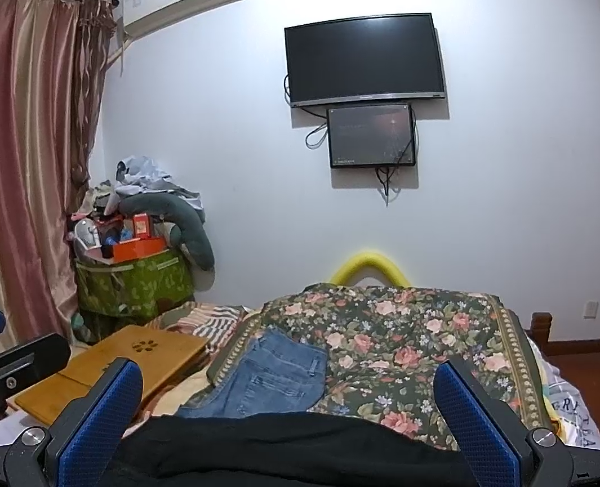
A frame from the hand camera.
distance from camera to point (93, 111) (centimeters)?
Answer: 183.5
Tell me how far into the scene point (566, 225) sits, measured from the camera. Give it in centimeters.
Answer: 133.8
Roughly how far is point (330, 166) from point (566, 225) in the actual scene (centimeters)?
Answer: 122.6
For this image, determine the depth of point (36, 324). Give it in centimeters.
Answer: 133.2
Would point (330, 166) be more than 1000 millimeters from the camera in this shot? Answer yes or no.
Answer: yes
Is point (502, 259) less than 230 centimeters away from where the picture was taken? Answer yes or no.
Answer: yes
